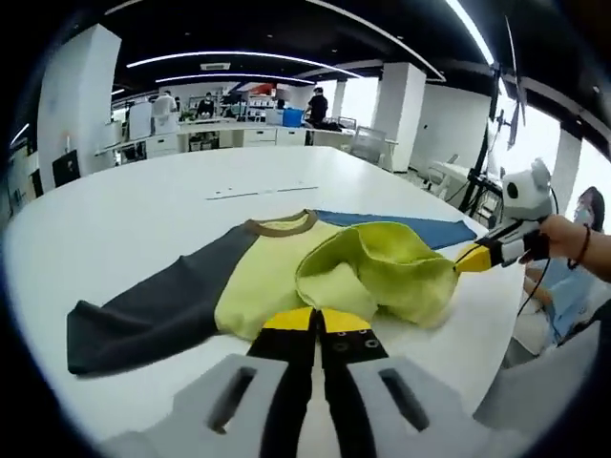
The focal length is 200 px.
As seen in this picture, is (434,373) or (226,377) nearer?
(226,377)

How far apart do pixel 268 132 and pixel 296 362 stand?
2468 millimetres

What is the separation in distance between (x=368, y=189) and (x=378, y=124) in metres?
4.23

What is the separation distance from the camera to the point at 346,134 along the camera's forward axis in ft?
9.12

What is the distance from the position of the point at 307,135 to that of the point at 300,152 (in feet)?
5.83

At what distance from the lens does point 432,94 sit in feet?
11.27

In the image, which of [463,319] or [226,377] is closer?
[226,377]

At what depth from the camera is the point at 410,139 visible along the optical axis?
3854 millimetres

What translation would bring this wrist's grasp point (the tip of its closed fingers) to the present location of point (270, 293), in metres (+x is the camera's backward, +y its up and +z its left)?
(-0.101, -0.029, 0.049)

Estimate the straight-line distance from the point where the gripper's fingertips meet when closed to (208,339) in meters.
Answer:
0.14

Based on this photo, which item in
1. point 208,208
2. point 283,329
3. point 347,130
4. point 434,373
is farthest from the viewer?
point 347,130

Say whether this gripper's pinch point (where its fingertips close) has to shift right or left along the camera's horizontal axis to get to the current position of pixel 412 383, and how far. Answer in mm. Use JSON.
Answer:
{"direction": "right", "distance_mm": 35}

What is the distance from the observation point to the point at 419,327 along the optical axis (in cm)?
20.7

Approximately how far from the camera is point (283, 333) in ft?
0.29

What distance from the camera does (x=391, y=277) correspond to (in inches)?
7.97

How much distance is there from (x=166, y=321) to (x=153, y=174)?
2.132ft

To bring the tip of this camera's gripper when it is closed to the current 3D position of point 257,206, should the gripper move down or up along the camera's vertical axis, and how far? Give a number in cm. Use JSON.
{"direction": "up", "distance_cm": 9.3}

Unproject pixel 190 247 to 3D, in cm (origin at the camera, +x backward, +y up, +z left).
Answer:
(-29.2, -3.7, 20.8)

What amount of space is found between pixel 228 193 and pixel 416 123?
15.278 ft

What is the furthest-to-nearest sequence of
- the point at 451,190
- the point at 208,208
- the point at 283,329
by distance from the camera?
the point at 451,190
the point at 208,208
the point at 283,329

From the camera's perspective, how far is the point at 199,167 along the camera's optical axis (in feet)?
2.04

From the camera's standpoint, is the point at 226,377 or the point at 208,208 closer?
the point at 226,377

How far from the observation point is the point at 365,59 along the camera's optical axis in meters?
3.46

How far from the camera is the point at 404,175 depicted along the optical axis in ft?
13.25

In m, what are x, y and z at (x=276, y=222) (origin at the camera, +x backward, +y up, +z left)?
(-0.364, 0.006, 0.069)

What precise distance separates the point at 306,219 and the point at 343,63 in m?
5.78

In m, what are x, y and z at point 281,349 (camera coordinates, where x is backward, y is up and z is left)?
(-0.074, -0.053, 0.014)
